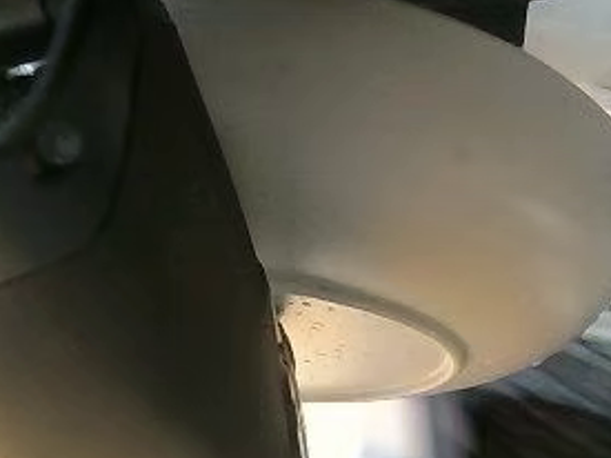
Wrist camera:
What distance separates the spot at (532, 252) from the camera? 10.8 cm
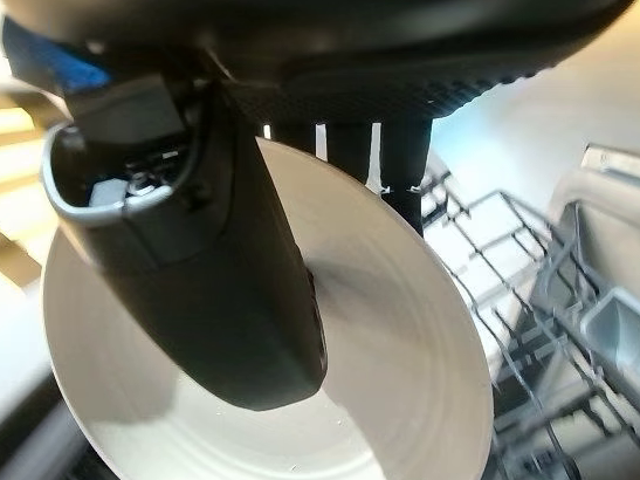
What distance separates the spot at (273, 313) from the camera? 6.7 cm
